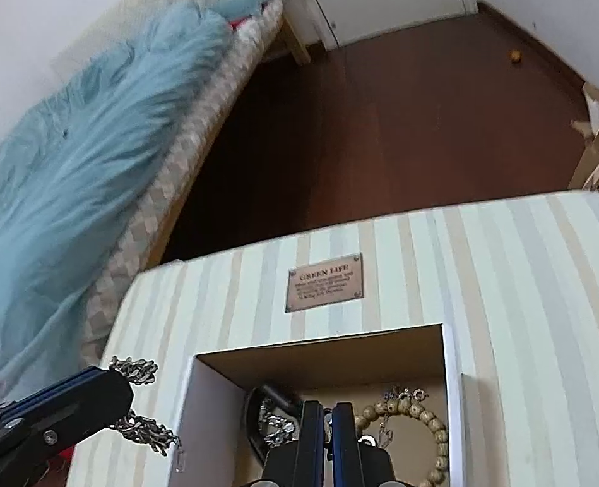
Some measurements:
What's the camera depth reading for the spot at pixel (345, 239)? (Unit: millimetres) Just the number.
=> 371
distance camera the spot at pixel (586, 295)
(Unit: millimetres) Just the number.
=> 229
What's the depth of the spot at pixel (216, 176) in this frame? (Unit: millimetres) Just the number.
=> 1590
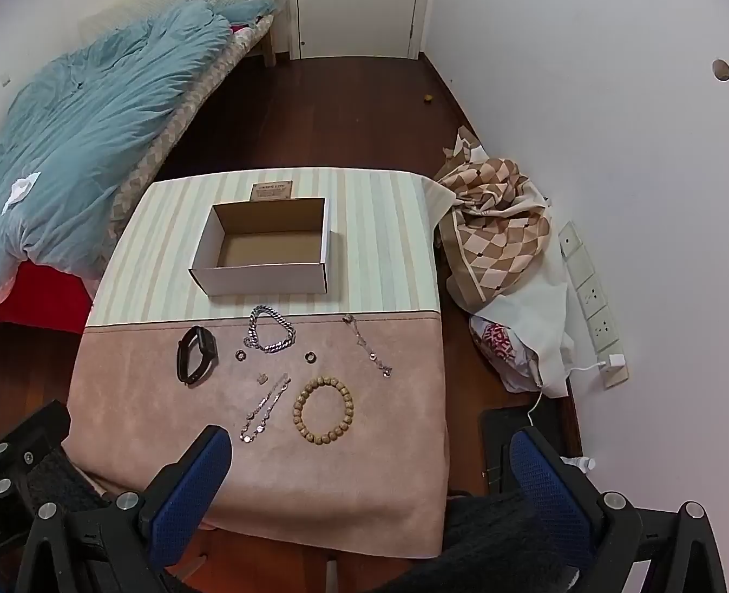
What's the camera depth reading for the spot at pixel (285, 221)? (Unit: millimetres) Just the number.
=> 495
distance camera the spot at pixel (386, 146)
(Unit: millimetres) Just the number.
=> 1380
What's the depth of the spot at pixel (208, 263) in this frame? (Unit: millimetres) Just the number.
=> 446
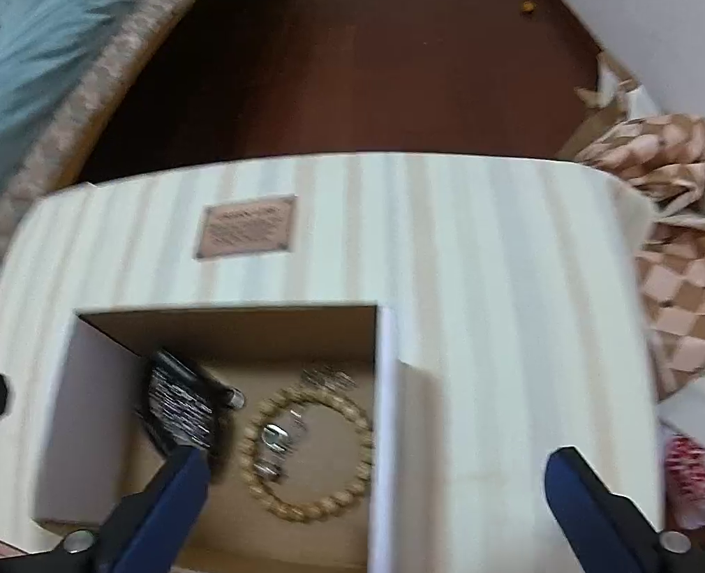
What's the camera depth reading for the spot at pixel (324, 323)? (Unit: millimetres) Just the number.
=> 199
distance camera the spot at pixel (675, 192)
(Unit: millimetres) Just the number.
=> 492
What's the depth of the spot at pixel (596, 185) in this frame? (Unit: millimetres) Just the number.
=> 283
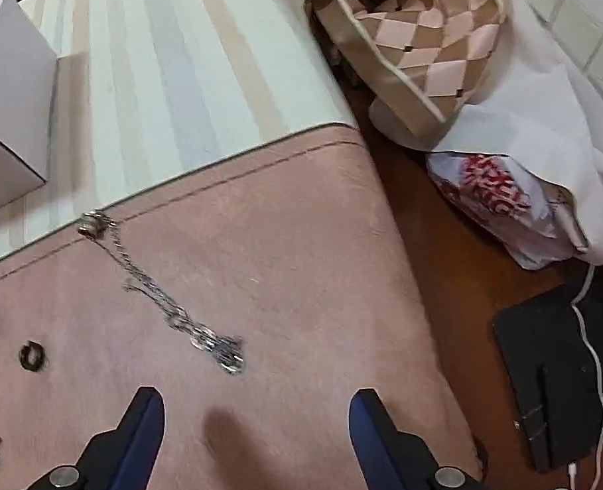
What's the camera depth reading for the spot at pixel (424, 354)? (Unit: millimetres) Just the number.
=> 143
distance camera the spot at pixel (259, 272)
(Unit: millimetres) Just the number.
=> 158
What's the depth of the spot at pixel (487, 334) in this frame? (Unit: millimetres) Just the number.
=> 554
